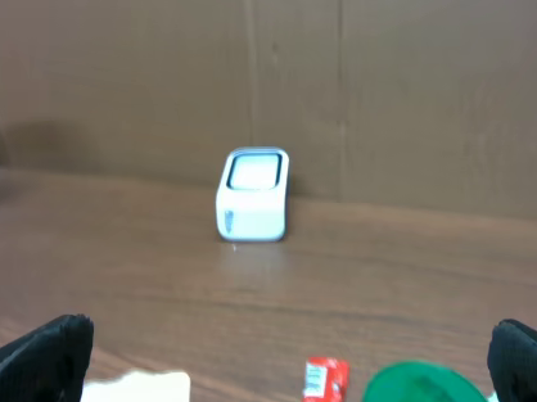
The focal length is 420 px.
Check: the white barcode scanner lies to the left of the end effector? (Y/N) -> Y
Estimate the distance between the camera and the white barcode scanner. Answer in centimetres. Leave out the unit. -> 54
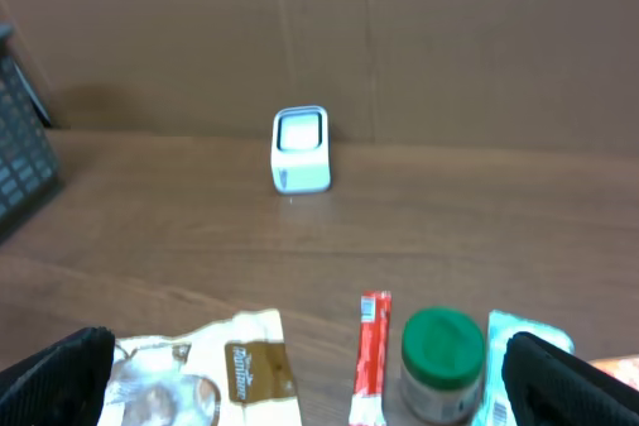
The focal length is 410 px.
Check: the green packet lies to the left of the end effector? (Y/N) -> N
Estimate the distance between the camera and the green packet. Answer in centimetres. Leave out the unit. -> 41
